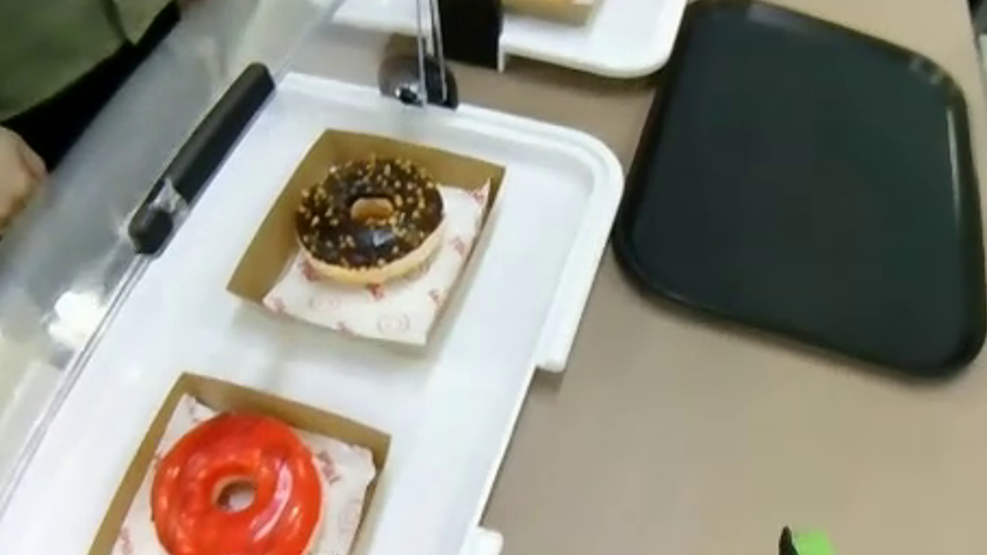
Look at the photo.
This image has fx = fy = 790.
the chocolate-iced donut at pixel (x=367, y=220) width across (cm) = 9
farther object (the chocolate-iced donut at pixel (x=367, y=220) | the red donut at pixel (x=228, y=545)) = chocolate-iced donut
the black tray z-depth (cm) = 53
measured distance the black tray at pixel (x=801, y=198) to the chocolate-iced donut at pixel (x=367, y=220) (cm) = 30
